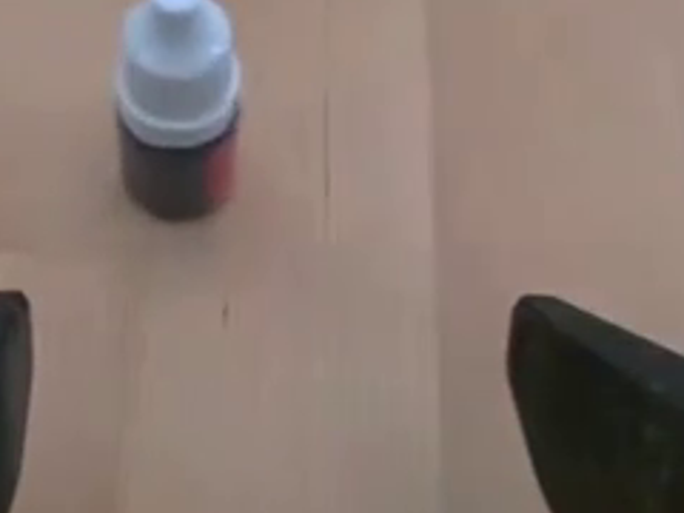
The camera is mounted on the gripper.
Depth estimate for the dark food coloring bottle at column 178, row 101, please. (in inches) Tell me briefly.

Looks like 5 inches.

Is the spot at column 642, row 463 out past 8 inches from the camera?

No.

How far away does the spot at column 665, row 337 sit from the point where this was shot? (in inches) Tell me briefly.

About 6 inches from the camera.

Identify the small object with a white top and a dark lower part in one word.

Bottle

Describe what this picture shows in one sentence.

A small dark bottle with a white cap and a red patch stands on a light wooden surface, with two dark gripper fingers at the lower edges of the view.

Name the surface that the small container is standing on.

A light wooden surface

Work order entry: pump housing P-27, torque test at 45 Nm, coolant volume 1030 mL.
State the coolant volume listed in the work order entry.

1030 mL

